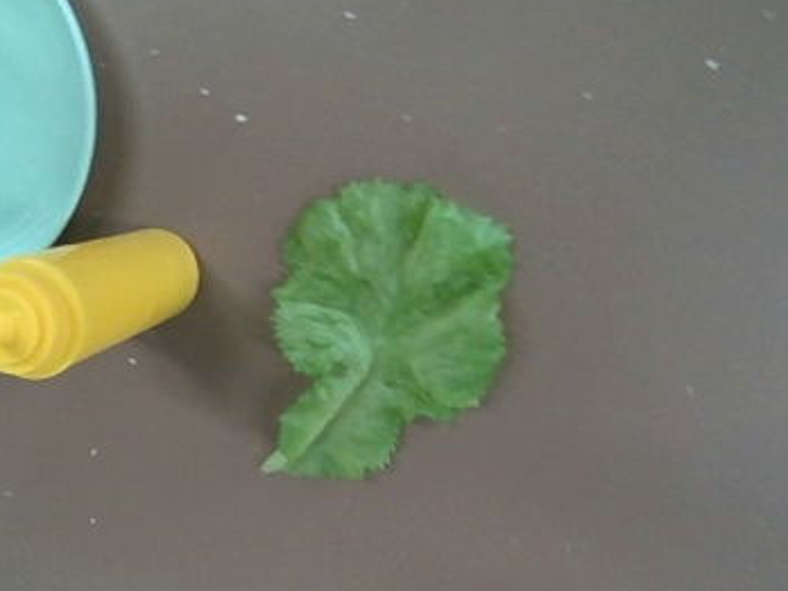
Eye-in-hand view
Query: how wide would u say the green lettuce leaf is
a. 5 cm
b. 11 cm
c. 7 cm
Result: b
